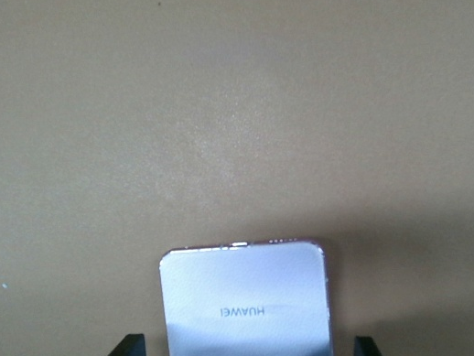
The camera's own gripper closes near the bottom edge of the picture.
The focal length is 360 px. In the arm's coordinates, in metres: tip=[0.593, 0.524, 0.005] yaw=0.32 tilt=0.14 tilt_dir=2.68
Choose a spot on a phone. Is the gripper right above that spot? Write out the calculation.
Phone: at (248, 333)
Spot straight below the gripper: (253, 345)
Gap right in the picture ≈ 0.000 m
Gap up in the picture ≈ 0.009 m
Picture right, in the arm's axes = (cos(yaw), sin(yaw)) = (cos(0.32), sin(0.32)) = (0.949, 0.315)
Picture up, in the arm's axes = (-sin(yaw), cos(yaw)) = (-0.315, 0.949)
Move = gap right × picture right + gap up × picture up = 0.000 × (0.949, 0.315) + 0.009 × (-0.315, 0.949) = (-0.003, 0.009) m
Goal = tip + move = (0.593, 0.524) + (-0.003, 0.009) = (0.590, 0.533) m
Distance to move = √((-0.003)² + 0.009²) = 0.009 m
Lined up (within 0.02 m)? 0.009 < 0.02, so yes
